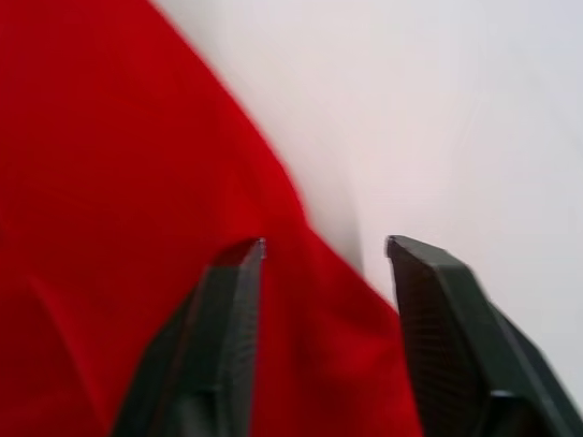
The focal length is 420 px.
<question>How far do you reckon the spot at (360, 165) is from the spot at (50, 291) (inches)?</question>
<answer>3.1 inches.</answer>
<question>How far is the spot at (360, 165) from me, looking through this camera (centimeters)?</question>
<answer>11.3 centimeters.</answer>
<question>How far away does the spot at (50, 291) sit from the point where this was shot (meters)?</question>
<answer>0.087 meters.</answer>
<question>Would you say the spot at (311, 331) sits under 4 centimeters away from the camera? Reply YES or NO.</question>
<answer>NO.</answer>
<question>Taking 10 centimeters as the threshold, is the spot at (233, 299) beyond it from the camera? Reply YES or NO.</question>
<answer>NO.</answer>
